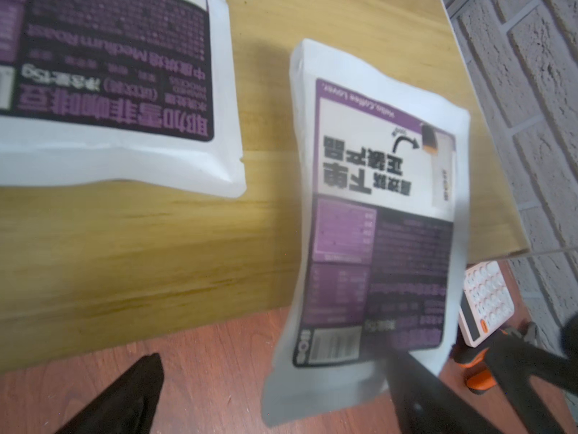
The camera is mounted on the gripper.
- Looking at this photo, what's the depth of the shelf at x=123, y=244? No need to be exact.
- 75 millimetres
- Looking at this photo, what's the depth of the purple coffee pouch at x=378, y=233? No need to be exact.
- 99 millimetres
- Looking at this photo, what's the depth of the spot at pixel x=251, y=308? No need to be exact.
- 86 millimetres
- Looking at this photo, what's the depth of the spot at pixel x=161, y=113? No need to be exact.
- 83 millimetres
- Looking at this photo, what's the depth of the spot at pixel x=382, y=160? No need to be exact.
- 108 millimetres
